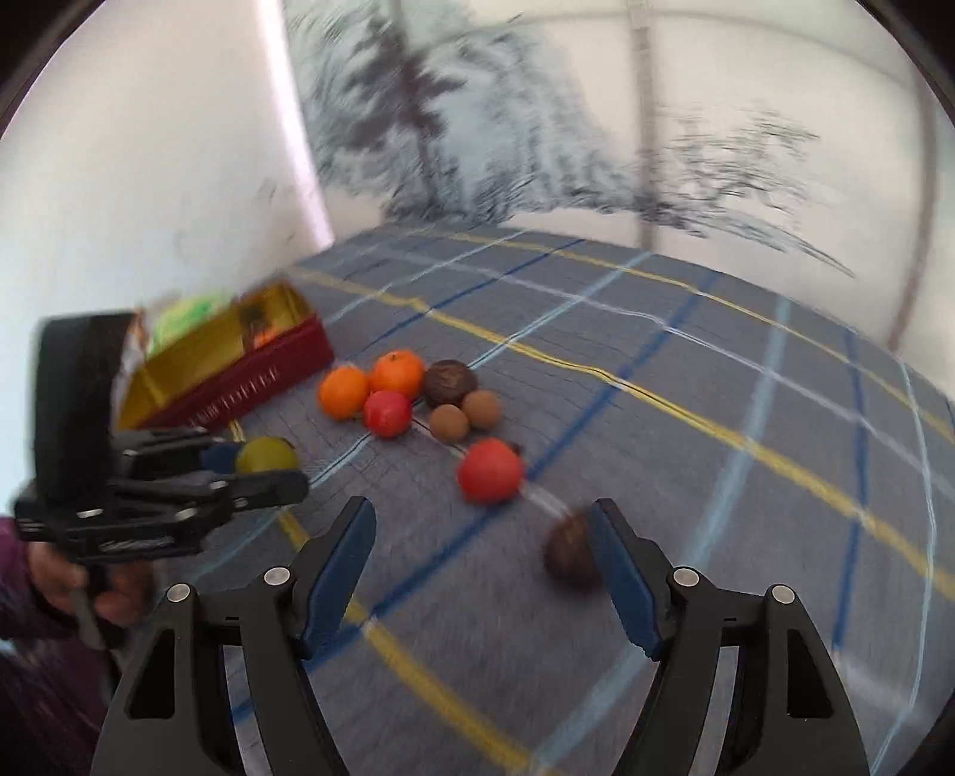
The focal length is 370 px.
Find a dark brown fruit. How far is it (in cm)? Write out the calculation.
Position in the image: (449, 381)
Edge pixels: (423, 383), (477, 382)
Size in pixels = √((477 − 423)² + (383 − 382)²) = 54 px
Real size ≈ 3.6 cm
Depth = focal length × real size / size in pixels = 370 × 3.6 / 54 = 24.7 cm
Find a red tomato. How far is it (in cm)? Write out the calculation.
Position in the image: (386, 407)
Edge pixels: (363, 414), (411, 414)
Size in pixels = 411 − 363 = 48 px
Real size ≈ 3.1 cm
Depth = focal length × real size / size in pixels = 370 × 3.1 / 48 = 23.9 cm
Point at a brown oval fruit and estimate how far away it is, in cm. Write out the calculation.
Position in the image: (449, 424)
Edge pixels: (431, 415), (467, 433)
Size in pixels = √((467 − 431)² + (433 − 415)²) = 40 px
Real size ≈ 2.5 cm
Depth = focal length × real size / size in pixels = 370 × 2.5 / 40 = 23.1 cm
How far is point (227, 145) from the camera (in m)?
0.71
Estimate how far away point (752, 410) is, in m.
0.21
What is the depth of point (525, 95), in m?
0.49
